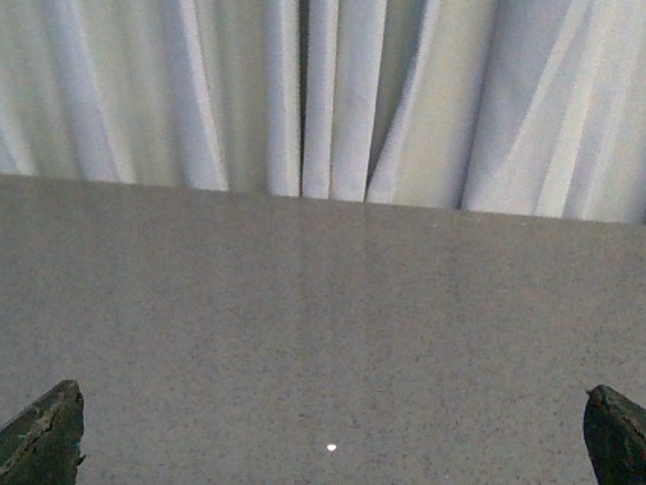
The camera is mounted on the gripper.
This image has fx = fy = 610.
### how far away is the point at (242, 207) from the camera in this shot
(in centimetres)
about 67.0 cm

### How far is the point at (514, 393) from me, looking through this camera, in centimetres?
about 42.4 cm

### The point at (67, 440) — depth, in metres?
about 0.088 m

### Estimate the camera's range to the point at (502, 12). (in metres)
about 0.551 m

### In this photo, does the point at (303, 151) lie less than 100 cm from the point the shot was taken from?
yep

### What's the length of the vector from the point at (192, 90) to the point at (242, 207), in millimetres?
about 136 mm

